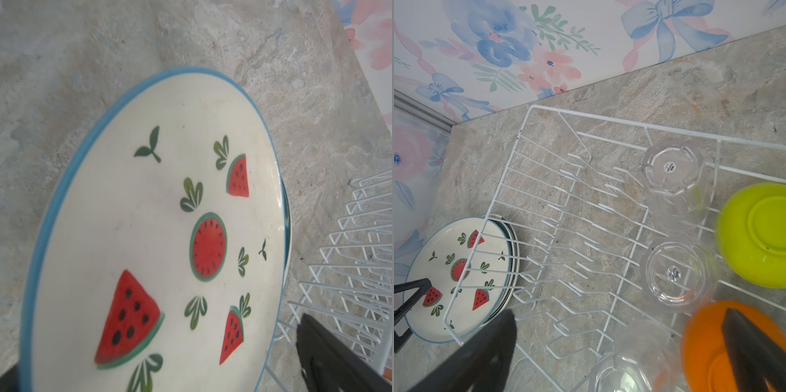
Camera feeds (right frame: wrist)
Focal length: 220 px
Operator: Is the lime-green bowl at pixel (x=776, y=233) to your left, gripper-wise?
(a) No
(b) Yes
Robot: a
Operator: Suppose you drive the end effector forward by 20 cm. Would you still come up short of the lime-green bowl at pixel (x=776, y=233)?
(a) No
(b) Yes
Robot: a
